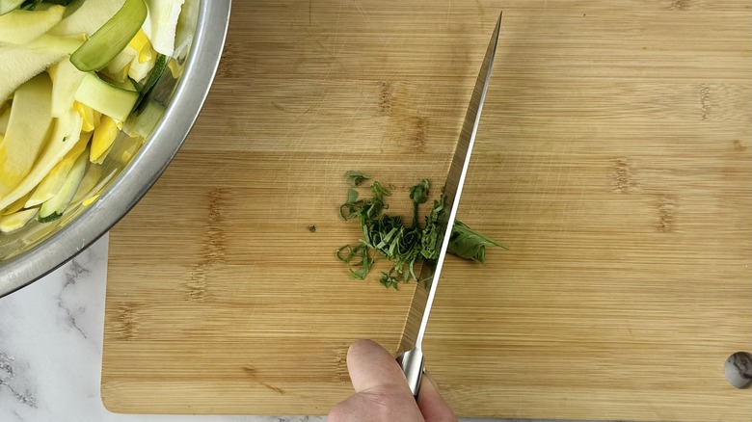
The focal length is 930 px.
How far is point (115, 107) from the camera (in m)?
0.459
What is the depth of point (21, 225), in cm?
47.5
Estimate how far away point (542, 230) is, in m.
0.533
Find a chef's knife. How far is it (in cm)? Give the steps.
Pixel: (449, 213)
Edges: (415, 395), (498, 16)
Span in the image = √((498 − 415)² + (395 − 16)²) = 388 px
Real span ≈ 21.5 cm
Depth = focal length × real span ÷ span in the image = 930 × 21.5 ÷ 388 = 51.5 cm
